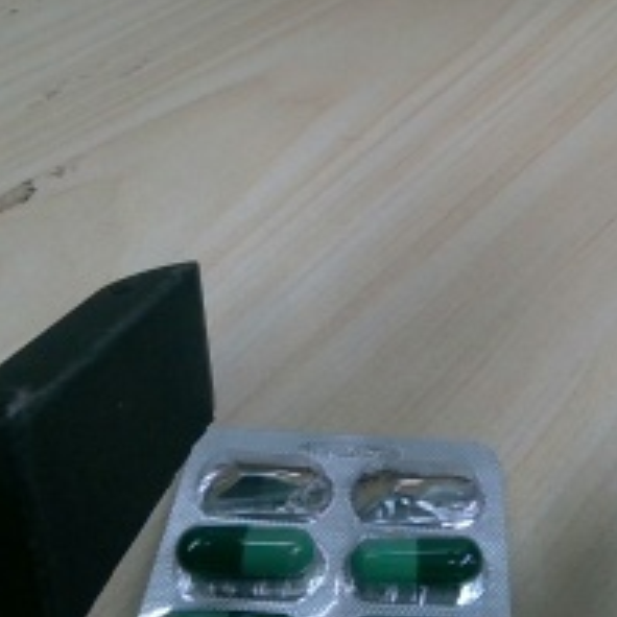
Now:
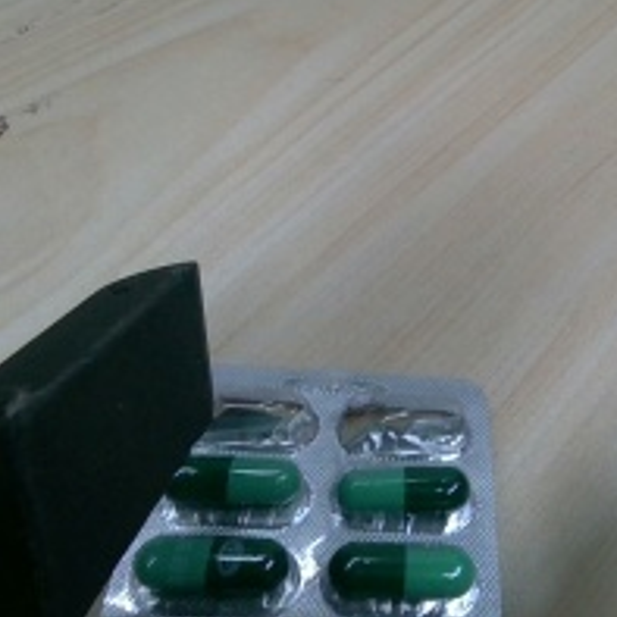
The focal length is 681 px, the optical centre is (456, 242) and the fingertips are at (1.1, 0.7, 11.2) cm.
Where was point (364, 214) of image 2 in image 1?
[379, 274]
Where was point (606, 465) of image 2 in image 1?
out of view
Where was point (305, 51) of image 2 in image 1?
[321, 110]
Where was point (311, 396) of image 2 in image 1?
[326, 462]
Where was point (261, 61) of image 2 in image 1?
[279, 120]
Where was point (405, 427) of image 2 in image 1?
[419, 494]
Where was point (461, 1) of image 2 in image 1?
[475, 57]
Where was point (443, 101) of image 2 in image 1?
[457, 158]
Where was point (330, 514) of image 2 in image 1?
[343, 584]
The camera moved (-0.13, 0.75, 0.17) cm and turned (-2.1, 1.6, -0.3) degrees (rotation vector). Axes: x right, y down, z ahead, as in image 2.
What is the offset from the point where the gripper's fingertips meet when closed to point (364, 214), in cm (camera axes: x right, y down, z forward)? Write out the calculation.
Match in image 1: (379, 274)
Lens distortion: small
Corrected for the turn = (379, 274) rotated by (2.1, -1.6, 0.3) degrees = (360, 249)
Shift in y = 249 - 214 = 35 px
Pixels from centre = 249 - 242 = 7 px
Depth = (focal length * move down - pixels from centre * move ahead) / shift = (681 * 0.75 - 7 * 0.17) / 35 = (510.75 - 1.19) / 35 = 509.56 / 35 = 14.6 cm
Right of the camera = (x - centre x) * depth / focal length = (364 - 456) * 14.6 / 681 = -2.0 cm
Down from the camera = (y - centre y) * depth / focal length = (214 - 242) * 14.6 / 681 = -0.6 cm
From the fingertips = (right, down, depth) - fingertips = (-2.0, -0.6, 14.6) - (1.1, 0.7, 11.2) = (-3.1, -1.3, 3.4) cm
If I closed now, would that point be between the fingertips? no
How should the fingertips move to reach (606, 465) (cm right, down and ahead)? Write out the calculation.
Match in image 1: out of view, so can't triangulate
Depth: about 12.7 cm
Right of the camera = (x - centre x) * depth / focal length = (606 - 456) * 12.7 / 681 = 2.8 cm
Down from the camera = (y - centre y) * depth / focal length = (465 - 242) * 12.7 / 681 = 4.2 cm
From the fingertips = (right, down, depth) - fingertips = (2.8, 4.2, 12.7) - (1.1, 0.7, 11.2) = (1.7, 3.5, 1.5) cm
If I closed now, would that point be between the fingertips? no
